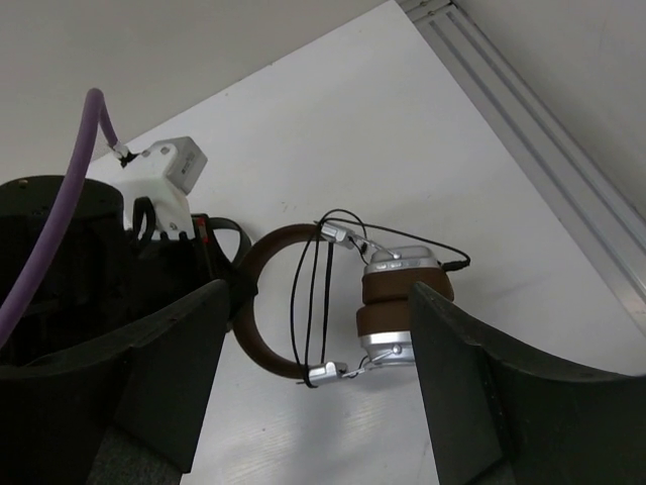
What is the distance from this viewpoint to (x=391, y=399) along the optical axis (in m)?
0.418

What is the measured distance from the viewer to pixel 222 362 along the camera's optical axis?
1.618 feet

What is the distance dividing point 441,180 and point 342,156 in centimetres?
14.5

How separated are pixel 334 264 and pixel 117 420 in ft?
1.405

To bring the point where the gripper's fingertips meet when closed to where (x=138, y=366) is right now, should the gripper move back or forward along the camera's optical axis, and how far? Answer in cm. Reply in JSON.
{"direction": "back", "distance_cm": 6.7}

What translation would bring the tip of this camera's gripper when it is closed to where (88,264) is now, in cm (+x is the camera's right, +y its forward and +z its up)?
(-11.9, 5.2, 0.7)

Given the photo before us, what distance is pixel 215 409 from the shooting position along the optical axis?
1.547ft

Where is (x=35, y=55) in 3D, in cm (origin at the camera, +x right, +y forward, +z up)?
(-42.1, 55.7, 26.2)

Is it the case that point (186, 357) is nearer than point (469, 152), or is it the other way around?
point (186, 357)

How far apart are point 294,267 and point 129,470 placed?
43.6 centimetres

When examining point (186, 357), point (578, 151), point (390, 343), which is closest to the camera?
point (186, 357)

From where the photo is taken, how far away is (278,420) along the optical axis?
1.459 ft

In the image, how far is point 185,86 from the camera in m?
0.674

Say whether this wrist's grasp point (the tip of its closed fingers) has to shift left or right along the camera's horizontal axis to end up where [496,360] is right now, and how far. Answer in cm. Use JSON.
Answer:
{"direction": "right", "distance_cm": 3.7}

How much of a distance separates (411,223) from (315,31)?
0.399 m

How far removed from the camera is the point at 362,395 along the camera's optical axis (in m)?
0.428

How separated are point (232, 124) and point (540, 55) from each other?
463 mm

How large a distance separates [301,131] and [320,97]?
0.068 m

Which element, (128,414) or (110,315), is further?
(110,315)

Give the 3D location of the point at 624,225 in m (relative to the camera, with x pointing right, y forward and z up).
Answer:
(0.319, 0.427, 0.015)

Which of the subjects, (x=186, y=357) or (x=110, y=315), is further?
(x=110, y=315)

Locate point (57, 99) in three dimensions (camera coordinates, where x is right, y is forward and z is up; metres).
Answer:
(-0.435, 0.620, 0.222)

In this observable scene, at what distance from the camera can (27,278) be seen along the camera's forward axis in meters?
0.166

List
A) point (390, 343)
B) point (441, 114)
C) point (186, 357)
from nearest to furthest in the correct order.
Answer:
point (186, 357) < point (390, 343) < point (441, 114)

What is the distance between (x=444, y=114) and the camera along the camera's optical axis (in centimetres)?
54.0

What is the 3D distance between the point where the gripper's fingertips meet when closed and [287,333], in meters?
0.350

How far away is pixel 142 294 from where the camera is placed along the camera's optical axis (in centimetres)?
25.8
